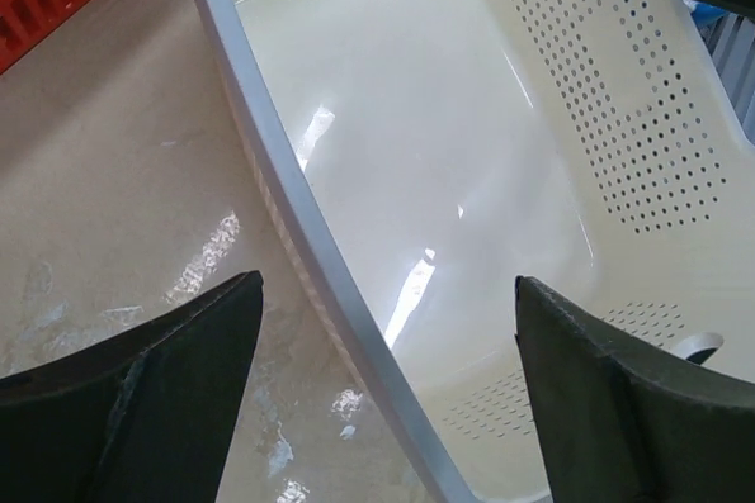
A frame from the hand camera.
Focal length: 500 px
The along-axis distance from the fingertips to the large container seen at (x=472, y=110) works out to 26 centimeters.
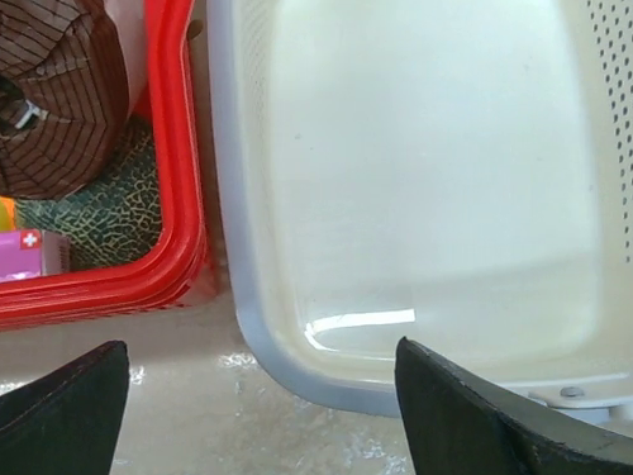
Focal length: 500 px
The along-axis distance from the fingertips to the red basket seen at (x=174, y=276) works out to 2 centimeters.
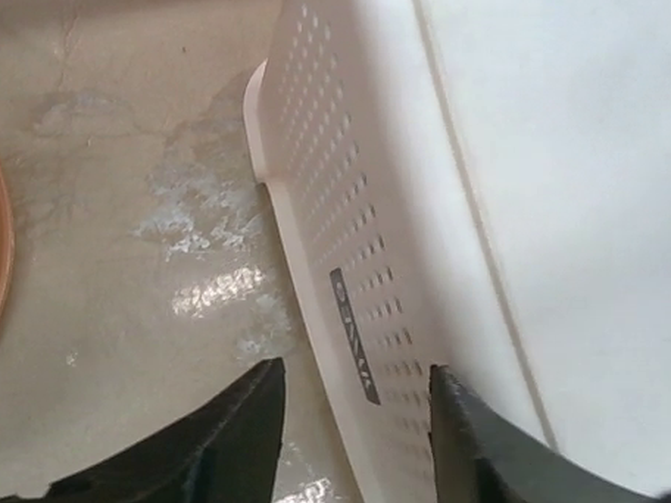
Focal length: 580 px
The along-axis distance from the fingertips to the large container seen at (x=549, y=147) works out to 5 centimeters.
